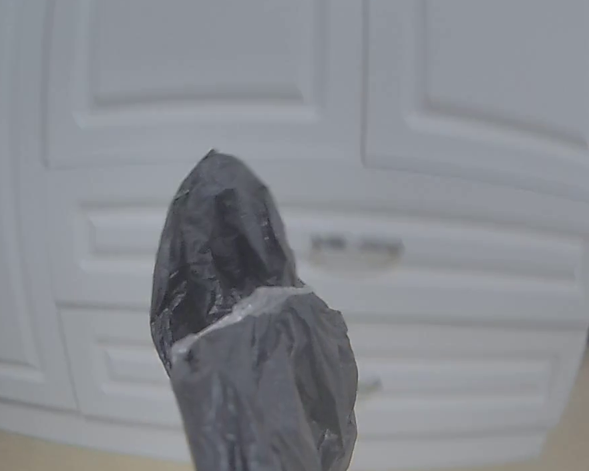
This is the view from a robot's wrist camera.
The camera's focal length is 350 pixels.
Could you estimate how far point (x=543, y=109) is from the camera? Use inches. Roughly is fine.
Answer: 16 in from the camera.
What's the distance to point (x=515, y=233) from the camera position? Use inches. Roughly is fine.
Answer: Depth: 16 in.
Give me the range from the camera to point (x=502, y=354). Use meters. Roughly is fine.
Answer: 0.44 m or so.
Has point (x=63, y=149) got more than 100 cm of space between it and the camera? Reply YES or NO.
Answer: NO
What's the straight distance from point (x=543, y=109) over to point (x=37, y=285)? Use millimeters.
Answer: They're about 733 mm apart.
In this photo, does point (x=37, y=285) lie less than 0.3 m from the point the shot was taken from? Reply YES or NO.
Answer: NO
